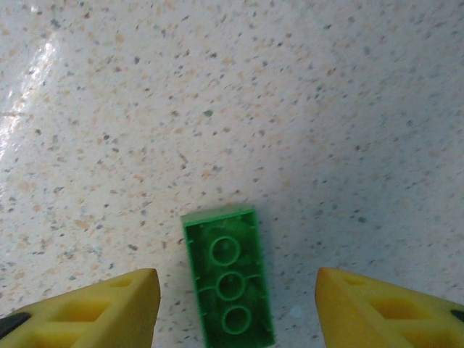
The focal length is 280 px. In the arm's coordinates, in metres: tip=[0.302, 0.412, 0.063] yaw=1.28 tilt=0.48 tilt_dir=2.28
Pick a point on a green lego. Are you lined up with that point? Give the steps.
Green lego: pixel (221, 235)
Spot straight below the gripper: (217, 253)
Offset right in the picture ≈ 0.002 m
Offset up in the picture ≈ 0.008 m
Picture right, in the arm's axes = (cos(yaw), sin(yaw)) = (cos(1.28), sin(1.28)) = (0.287, 0.958)
Picture up, in the arm's axes = (-sin(yaw), cos(yaw)) = (-0.958, 0.287)
Move = offset right * picture right + offset up * picture up = 0.002 * (0.287, 0.958) + 0.008 * (-0.958, 0.287) = (-0.007, 0.004) m
Goal = tip + move = (0.302, 0.412) + (-0.007, 0.004) = (0.295, 0.416) m
Distance to move = sqrt((-0.007)^2 + 0.004^2) = 0.008 m
Lined up (within 0.02 m)? 0.008 < 0.02, so yes
